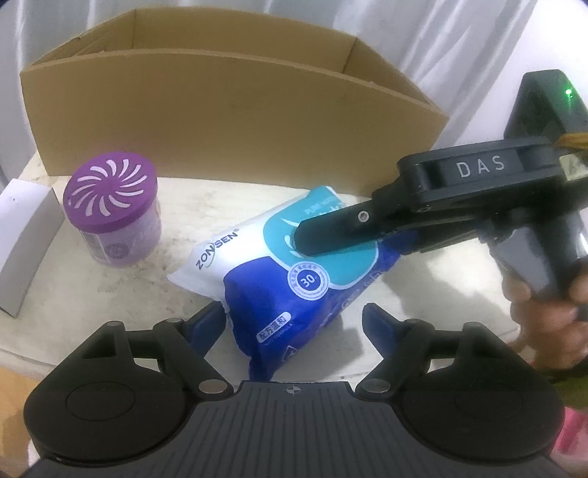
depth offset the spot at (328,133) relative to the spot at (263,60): 5.2 cm
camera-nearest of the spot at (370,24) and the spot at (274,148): the spot at (274,148)
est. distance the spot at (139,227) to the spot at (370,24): 53.7 cm
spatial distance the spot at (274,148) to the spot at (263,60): 7.2 cm
